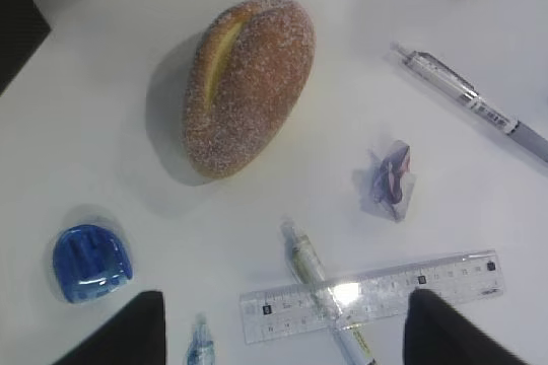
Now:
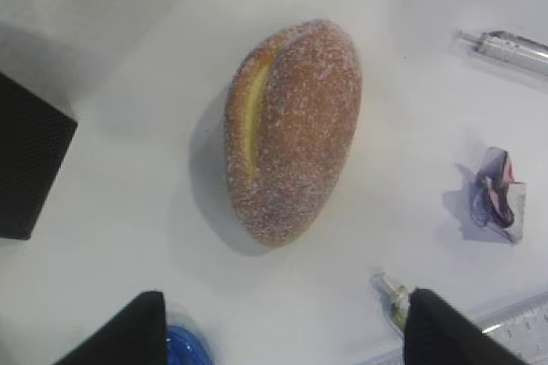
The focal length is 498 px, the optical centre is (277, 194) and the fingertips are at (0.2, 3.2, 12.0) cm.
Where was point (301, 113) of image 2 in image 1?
[261, 69]
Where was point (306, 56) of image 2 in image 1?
[275, 24]
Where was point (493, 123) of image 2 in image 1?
[404, 124]
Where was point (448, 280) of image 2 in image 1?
[339, 238]
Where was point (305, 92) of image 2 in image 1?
[268, 53]
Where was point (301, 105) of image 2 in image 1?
[263, 63]
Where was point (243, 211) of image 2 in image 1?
[191, 139]
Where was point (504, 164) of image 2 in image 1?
[405, 155]
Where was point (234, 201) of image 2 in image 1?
[187, 129]
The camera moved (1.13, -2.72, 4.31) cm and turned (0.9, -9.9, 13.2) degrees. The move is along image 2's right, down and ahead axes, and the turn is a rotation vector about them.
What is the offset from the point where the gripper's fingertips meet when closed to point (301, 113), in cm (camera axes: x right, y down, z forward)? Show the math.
Same point in image 1: (261, 69)
Lens distortion: small
Without the rotation = (261, 69) rotated by (-0.9, 9.9, -13.2) degrees = (319, 74)
Disparity in y = 74 - 113 = -39 px
Pixels from centre = 74 - 194 = -120 px
Depth = (focal length · move down - pixels from centre · move ahead) / disparity = (498 · (-2.72) - (-120) · 4.31) / (-39) = (-1354.56 - (-517.2)) / (-39) = -837.36 / (-39) = 21.5 cm
Right of the camera = (x - centre x) · depth / focal length = (301 - 277) · 21.5 / 498 = 1.0 cm
Down from the camera = (y - centre y) · depth / focal length = (113 - 194) · 21.5 / 498 = -3.5 cm
From the fingertips = (right, down, depth) - fingertips = (1.0, -3.5, 21.5) - (0.2, 3.2, 12.0) = (0.8, -6.7, 9.5) cm
Would the fingertips close on that exact spot? no
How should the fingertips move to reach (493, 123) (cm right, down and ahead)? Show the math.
Same point in image 1: (404, 124)
Lens distortion: small
Without the rotation = (404, 124) rotated by (-0.9, 9.9, -13.2) degrees = (479, 89)
Disparity in y = 89 - 123 = -34 px
Pixels from centre = 89 - 194 = -105 px
Depth = (focal length · move down - pixels from centre · move ahead) / disparity = (498 · (-2.72) - (-105) · 4.31) / (-34) = (-1354.56 - (-452.55)) / (-34) = -902.01 / (-34) = 26.5 cm
Right of the camera = (x - centre x) · depth / focal length = (493 - 277) · 26.5 / 498 = 11.5 cm
Down from the camera = (y - centre y) · depth / focal length = (123 - 194) · 26.5 / 498 = -3.8 cm
From the fingertips = (right, down, depth) - fingertips = (11.5, -3.8, 26.5) - (0.2, 3.2, 12.0) = (11.3, -7.0, 14.5) cm
Would the fingertips close on that exact spot? no
